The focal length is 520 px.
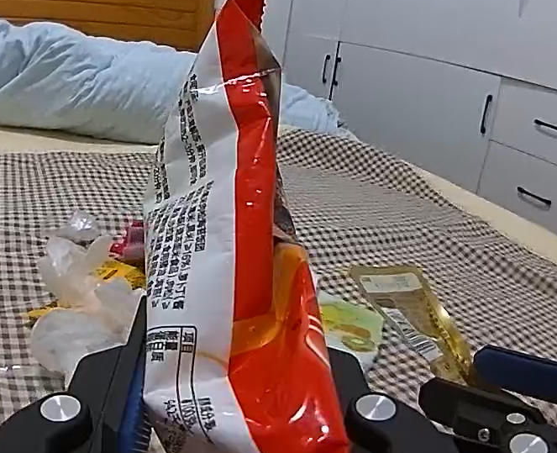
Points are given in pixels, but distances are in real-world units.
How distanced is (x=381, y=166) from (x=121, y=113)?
0.542m

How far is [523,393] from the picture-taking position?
20.5 cm

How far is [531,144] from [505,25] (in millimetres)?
369

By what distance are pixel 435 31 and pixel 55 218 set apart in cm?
148.7

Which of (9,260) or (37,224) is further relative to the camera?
(37,224)

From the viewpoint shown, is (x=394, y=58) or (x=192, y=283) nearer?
(x=192, y=283)

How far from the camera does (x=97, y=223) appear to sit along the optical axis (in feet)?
1.993

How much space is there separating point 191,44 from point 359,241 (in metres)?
1.697

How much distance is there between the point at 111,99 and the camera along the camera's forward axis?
98.3cm

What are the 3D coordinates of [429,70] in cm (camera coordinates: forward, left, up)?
(170.2, -53.9, 53.2)

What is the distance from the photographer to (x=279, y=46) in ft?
8.012

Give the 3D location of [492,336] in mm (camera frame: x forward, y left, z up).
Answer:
(528, -237, -123)

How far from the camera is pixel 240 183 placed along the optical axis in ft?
0.321

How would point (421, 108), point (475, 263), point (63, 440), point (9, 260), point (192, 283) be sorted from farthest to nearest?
point (421, 108) > point (475, 263) > point (9, 260) > point (192, 283) > point (63, 440)

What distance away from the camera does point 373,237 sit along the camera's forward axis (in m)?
0.725

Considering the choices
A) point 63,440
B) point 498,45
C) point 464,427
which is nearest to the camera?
point 63,440

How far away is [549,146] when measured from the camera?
4.381 feet

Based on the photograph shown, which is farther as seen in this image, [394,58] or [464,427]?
[394,58]

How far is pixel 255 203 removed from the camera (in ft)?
0.313

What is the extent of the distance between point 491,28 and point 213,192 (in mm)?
1629

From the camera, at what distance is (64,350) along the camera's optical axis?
1.084ft

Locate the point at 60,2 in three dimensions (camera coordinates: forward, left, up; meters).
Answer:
(1.774, 0.845, 0.882)

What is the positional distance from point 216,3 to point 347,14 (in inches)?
23.63
